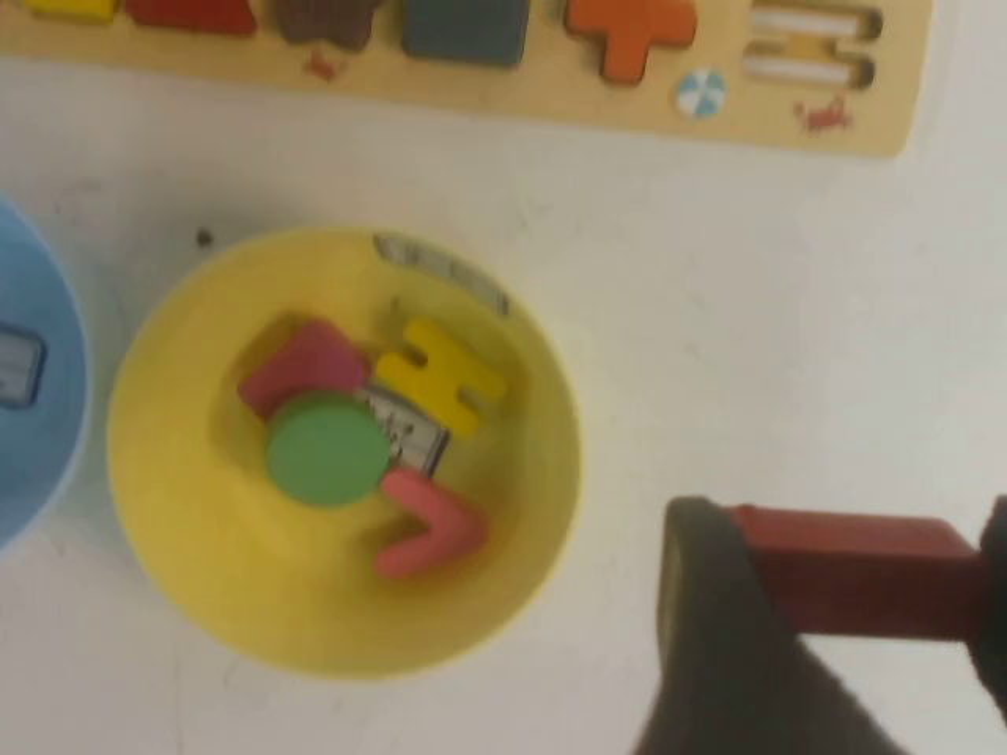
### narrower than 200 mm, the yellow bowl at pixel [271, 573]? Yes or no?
yes

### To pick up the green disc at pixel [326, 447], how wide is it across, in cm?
3.3 cm

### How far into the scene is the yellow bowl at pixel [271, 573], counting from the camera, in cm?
26.8 cm

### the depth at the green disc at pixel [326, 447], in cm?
25.9 cm

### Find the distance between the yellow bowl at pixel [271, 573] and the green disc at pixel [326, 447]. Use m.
0.041 m

